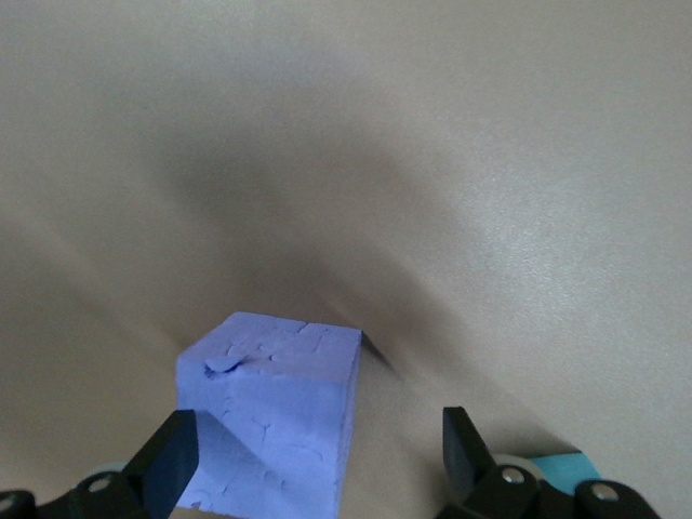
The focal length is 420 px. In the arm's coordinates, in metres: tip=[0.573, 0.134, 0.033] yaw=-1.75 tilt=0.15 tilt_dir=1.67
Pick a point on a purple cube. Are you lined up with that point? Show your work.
Purple cube: pixel (271, 417)
Going straight down, the gripper lands at: (321, 413)
Gap right in the picture ≈ -0.011 m
Gap up in the picture ≈ 0.013 m
Picture right, in the arm's axes = (cos(yaw), sin(yaw)) = (cos(-1.75), sin(-1.75)) = (-0.178, -0.984)
Picture up, in the arm's axes = (-sin(yaw), cos(yaw)) = (0.984, -0.178)
Move = gap right × picture right + gap up × picture up = -0.011 × (-0.178, -0.984) + 0.013 × (0.984, -0.178) = (0.015, 0.009) m
Goal = tip + move = (0.573, 0.134) + (0.015, 0.009) = (0.588, 0.143) m
Distance to move = √(0.015² + 0.009²) = 0.017 m
Lined up (within 0.02 m)? 0.017 < 0.02, so yes
